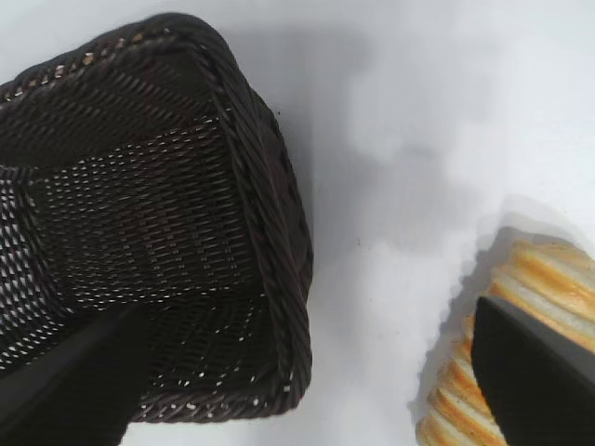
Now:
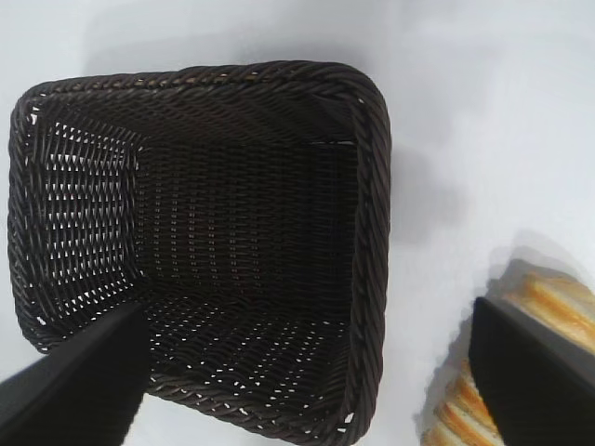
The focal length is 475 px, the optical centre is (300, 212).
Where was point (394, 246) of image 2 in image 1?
[374, 224]
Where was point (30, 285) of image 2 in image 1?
out of view
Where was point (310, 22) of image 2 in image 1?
out of view
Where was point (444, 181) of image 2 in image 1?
[422, 149]
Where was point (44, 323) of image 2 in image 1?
out of view
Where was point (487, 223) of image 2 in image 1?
[471, 191]
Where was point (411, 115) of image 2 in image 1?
[382, 80]
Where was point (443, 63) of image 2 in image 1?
[412, 19]
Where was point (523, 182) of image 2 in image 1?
[508, 142]
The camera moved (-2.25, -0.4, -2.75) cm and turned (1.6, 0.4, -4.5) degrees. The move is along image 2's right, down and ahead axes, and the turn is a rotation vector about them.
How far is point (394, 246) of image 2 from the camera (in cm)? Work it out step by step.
In image 1: (374, 224)
Lens distortion: small
With the camera's turn undone = (374, 224) rotated by (-1.6, -0.4, 4.5) degrees = (369, 243)
Parallax in x = 369 - 394 = -25 px
Pixels from centre = 369 - 300 = 69 px
Depth = (focal length * move right - pixels from centre * move ahead) / parallax = (475 * (-2.25) - 69 * (-2.75)) / (-25) = (-1068.75 - (-189.75)) / (-25) = -879 / (-25) = 35.2 cm
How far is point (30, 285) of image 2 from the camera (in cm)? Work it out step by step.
In image 1: out of view, so can't triangulate
Depth ≈ 35.9 cm
